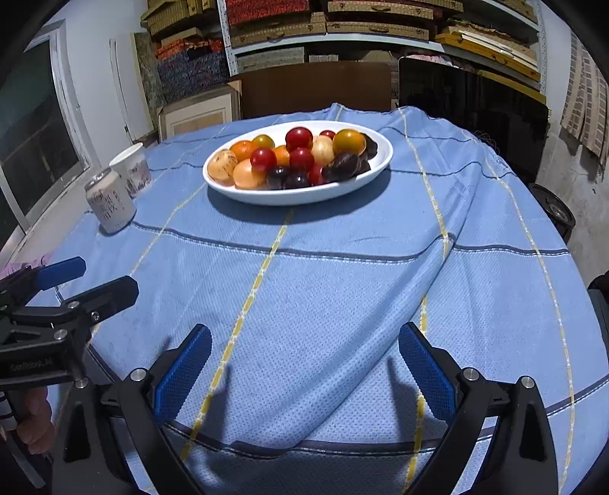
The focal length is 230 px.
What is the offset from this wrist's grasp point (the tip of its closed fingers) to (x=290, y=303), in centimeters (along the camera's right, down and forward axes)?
(-1.3, -0.4, 4.3)

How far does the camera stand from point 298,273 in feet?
0.622

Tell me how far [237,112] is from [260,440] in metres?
1.416

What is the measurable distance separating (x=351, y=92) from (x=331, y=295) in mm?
1233

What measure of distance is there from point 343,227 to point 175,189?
0.279m

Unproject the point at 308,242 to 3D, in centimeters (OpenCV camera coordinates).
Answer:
(0.2, -1.6, 21.3)

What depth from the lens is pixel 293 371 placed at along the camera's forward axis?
0.449ft

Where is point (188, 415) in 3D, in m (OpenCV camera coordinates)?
(-0.079, 0.104, 0.117)

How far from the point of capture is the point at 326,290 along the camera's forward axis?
0.579 ft

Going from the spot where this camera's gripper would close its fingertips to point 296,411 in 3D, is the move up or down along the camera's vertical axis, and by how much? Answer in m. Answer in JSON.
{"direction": "down", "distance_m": 0.045}

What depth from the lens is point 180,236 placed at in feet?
0.778

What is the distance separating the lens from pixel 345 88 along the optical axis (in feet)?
3.207

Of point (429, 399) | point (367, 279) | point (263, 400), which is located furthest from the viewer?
point (367, 279)

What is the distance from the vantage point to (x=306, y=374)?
0.135m

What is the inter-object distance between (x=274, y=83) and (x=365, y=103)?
1.655 ft

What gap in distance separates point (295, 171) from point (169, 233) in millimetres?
164

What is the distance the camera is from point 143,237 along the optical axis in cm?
24.9

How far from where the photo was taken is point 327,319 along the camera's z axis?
0.160m

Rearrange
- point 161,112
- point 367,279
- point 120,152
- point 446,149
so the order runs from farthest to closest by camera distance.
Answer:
point 161,112 → point 120,152 → point 446,149 → point 367,279

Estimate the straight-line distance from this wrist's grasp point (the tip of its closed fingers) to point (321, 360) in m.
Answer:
0.031

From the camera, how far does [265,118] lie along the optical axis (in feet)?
1.742

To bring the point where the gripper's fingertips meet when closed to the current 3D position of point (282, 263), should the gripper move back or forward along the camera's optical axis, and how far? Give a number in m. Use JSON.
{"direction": "forward", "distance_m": 0.069}

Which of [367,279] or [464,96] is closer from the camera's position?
[367,279]

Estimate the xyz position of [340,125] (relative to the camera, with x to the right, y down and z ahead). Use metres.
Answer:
(0.058, -0.230, 0.354)

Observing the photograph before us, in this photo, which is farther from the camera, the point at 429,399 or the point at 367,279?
the point at 367,279

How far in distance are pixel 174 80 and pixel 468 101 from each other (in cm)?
206.3
